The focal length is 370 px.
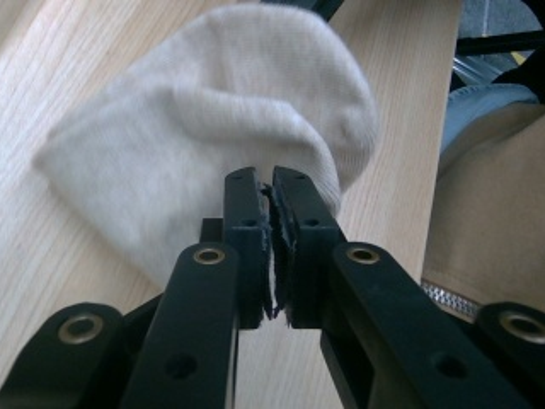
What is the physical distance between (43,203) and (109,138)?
3.8cm

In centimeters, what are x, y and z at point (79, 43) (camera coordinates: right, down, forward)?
(-7.6, -6.3, 13.7)

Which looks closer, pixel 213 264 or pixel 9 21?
pixel 213 264

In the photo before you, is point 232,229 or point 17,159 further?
point 17,159

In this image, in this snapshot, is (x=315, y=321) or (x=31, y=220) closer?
(x=315, y=321)

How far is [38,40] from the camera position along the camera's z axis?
132 millimetres

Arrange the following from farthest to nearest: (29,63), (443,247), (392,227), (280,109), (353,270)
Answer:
(443,247), (392,227), (29,63), (280,109), (353,270)

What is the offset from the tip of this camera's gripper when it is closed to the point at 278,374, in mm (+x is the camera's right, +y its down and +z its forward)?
(3, 55, 22)

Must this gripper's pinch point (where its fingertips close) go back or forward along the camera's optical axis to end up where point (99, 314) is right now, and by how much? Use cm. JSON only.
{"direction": "back", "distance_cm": 5.6}

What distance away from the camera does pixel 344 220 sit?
0.533 feet

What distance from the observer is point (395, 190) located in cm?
17.8

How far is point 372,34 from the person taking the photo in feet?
0.649

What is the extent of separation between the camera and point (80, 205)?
0.377 feet

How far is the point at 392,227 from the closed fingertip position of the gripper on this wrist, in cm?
8.0

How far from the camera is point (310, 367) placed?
14.1 centimetres

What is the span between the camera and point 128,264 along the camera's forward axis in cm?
12.4

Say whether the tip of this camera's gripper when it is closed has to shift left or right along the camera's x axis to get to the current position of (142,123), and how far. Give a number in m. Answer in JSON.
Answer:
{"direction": "left", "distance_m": 0.037}

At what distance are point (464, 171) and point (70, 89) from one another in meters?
0.226

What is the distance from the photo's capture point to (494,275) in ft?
0.639

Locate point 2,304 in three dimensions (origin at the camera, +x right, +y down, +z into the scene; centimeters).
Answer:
(-8.4, 3.1, 10.8)

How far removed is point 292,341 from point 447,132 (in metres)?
0.213

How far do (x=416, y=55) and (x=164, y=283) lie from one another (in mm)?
179

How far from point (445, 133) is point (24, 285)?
0.277 m

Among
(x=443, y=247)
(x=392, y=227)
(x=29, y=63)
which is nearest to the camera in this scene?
(x=29, y=63)

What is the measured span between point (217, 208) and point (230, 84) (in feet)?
0.121

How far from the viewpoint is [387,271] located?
0.068m

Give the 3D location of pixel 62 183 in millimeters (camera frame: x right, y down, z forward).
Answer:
(-69, -7, 114)
